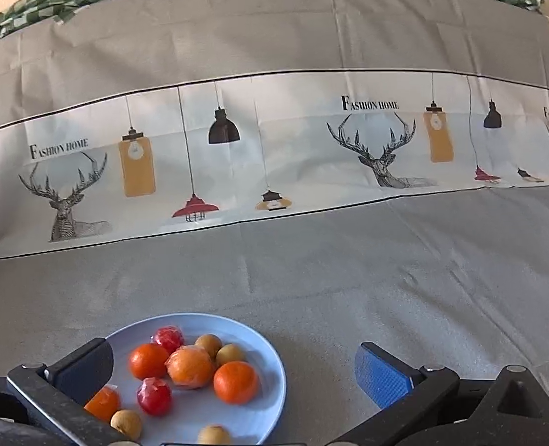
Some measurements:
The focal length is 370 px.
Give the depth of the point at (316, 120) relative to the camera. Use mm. 697
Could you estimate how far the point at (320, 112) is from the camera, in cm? 69
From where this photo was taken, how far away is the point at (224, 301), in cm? 43
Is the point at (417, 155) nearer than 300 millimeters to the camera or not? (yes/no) no
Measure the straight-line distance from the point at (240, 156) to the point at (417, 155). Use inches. 14
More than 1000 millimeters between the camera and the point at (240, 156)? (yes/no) no
